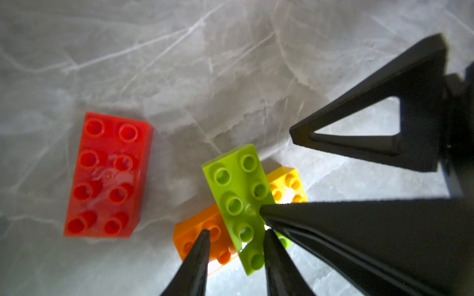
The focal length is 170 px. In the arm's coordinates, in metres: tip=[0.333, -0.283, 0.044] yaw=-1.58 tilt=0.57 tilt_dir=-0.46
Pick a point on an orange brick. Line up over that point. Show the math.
Orange brick: pixel (184, 236)
Going straight down, the gripper lands at: (236, 240)
Offset right in the image ≈ -0.029 m
Offset up in the image ≈ -0.001 m
Image right, in the arm's axes = (cos(yaw), sin(yaw)) = (cos(-1.58), sin(-1.58)) = (-0.009, -1.000)
Image up, in the arm's axes = (-sin(yaw), cos(yaw)) = (1.000, -0.009)
Move = offset right · image right + offset up · image up = -0.029 · (-0.009, -1.000) + (-0.001) · (1.000, -0.009) = (-0.001, 0.029) m
Target = tip + move = (0.333, -0.283) + (-0.001, 0.029) = (0.332, -0.254) m
Length of the move = √((-0.001)² + 0.029²) = 0.029 m
Lined up already (within 0.02 m)? 0.029 ≥ 0.02, so no
